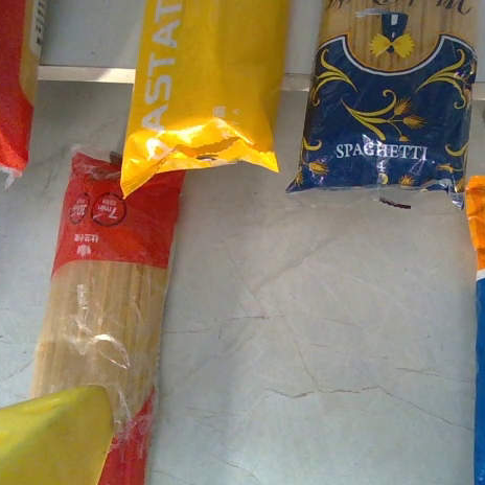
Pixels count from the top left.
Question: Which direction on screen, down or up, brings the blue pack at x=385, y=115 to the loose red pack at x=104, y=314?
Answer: down

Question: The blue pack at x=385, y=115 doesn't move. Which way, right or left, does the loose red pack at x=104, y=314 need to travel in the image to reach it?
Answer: right

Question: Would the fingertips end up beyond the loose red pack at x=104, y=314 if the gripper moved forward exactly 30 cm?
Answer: yes

